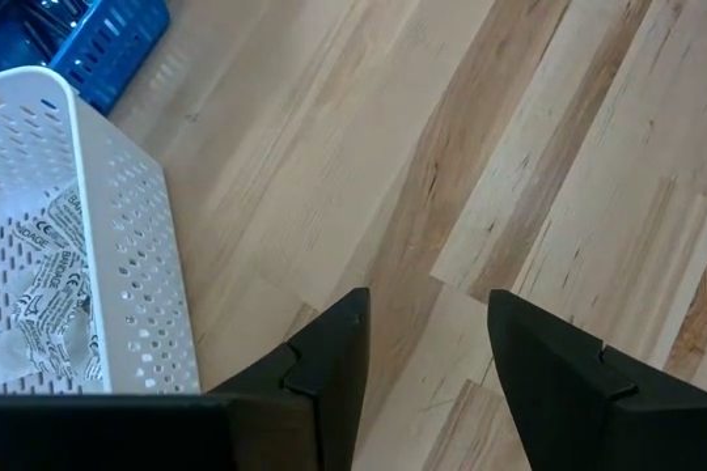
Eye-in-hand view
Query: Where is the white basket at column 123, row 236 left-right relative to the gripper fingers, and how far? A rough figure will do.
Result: left 13 cm
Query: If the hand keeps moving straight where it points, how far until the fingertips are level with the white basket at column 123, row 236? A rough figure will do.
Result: 8 cm
